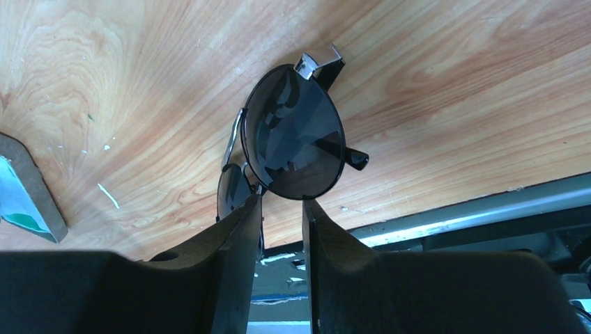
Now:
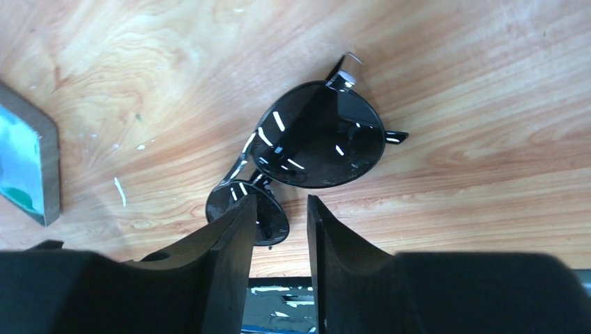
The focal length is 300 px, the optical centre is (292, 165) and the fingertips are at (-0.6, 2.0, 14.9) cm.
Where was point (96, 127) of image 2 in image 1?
[59, 137]
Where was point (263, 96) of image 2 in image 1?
[195, 62]
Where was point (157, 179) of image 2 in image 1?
[135, 175]
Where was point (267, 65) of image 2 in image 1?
[186, 25]
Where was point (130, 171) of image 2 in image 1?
[109, 173]
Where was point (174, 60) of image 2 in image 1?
[95, 46]
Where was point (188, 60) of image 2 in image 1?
[108, 42]
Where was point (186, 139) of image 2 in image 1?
[142, 129]
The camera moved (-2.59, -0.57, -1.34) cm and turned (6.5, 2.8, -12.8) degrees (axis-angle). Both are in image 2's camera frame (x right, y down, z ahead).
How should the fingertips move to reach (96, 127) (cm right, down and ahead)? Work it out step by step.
In image 1: (59, 137)
Lens distortion: small
With the camera's turn undone = (59, 137) rotated by (-6.5, -2.8, 12.8) degrees = (47, 117)
Shift in x = 47 - 96 = -49 px
Pixels from centre = 47 - 292 = -245 px
Depth = (focal length × move right - pixels from centre × move ahead) / shift = (300 × (-2.59) - (-245) × (-1.34)) / (-49) = (-777 - 328.3) / (-49) = -1105.3 / (-49) = 22.6 cm
Right of the camera ≈ -14.9 cm
Down from the camera ≈ -2.8 cm
Offset = (right, down, depth) - fingertips = (-14.9, -2.8, 22.6) - (-0.6, 2.0, 14.9) = (-14.3, -4.8, 7.7) cm
Would the fingertips close on that exact spot? no
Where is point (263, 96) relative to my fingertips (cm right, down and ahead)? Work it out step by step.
In image 1: (195, 62)
Lens distortion: small
With the camera's turn undone = (195, 62) rotated by (-6.5, -2.8, 12.8) degrees = (204, 77)
Shift in x = 204 - 263 = -59 px
Pixels from centre = 204 - 292 = -88 px
Depth = (focal length × move right - pixels from centre × move ahead) / shift = (300 × (-2.59) - (-88) × (-1.34)) / (-59) = (-777 - 117.92) / (-59) = -894.92 / (-59) = 15.2 cm
Right of the camera = (x - centre x) × depth / focal length = (263 - 292) × 15.2 / 300 = -1.5 cm
Down from the camera = (y - centre y) × depth / focal length = (96 - 165) × 15.2 / 300 = -3.5 cm
Offset = (right, down, depth) - fingertips = (-1.5, -3.5, 15.2) - (-0.6, 2.0, 14.9) = (-0.9, -5.5, 0.3) cm
Would the fingertips close on that exact spot? no
